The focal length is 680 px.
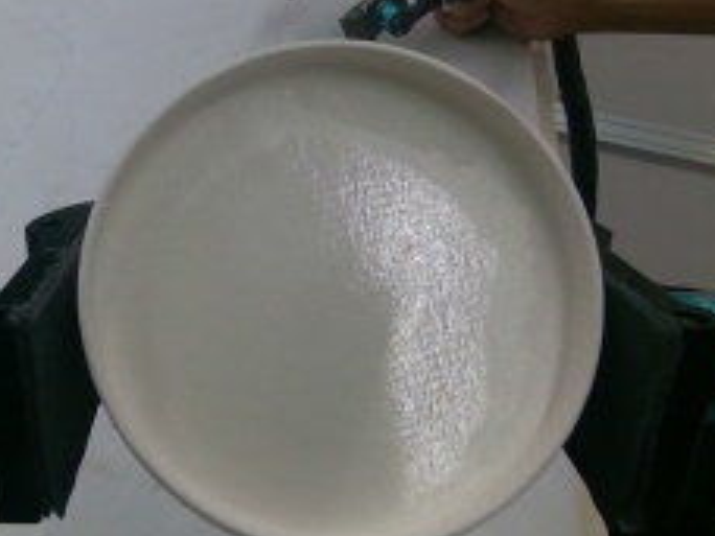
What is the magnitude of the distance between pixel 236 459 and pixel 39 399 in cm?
2.3

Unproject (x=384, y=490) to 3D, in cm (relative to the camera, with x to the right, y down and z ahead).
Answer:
(0.3, 2.5, 7.8)

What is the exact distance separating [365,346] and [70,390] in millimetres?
36

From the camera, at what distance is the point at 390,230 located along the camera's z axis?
0.085 meters

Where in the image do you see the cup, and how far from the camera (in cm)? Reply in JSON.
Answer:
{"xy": [343, 296], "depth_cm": 8.2}

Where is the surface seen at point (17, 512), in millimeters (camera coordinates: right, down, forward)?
(-40, 29, 76)

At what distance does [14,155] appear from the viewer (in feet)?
1.180

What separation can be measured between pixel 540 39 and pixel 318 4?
158mm

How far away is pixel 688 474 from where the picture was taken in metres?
0.081

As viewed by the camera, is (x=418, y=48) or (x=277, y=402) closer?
(x=277, y=402)

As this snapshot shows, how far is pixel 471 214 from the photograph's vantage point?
3.42 inches

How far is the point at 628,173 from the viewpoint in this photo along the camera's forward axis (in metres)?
1.417

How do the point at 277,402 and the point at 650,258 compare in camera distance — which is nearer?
the point at 277,402

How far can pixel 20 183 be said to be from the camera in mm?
348

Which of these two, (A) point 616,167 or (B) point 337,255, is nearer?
(B) point 337,255

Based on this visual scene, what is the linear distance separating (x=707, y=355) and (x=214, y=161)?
0.191ft

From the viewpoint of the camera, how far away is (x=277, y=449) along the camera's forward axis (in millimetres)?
77

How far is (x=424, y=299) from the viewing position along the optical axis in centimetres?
8.4
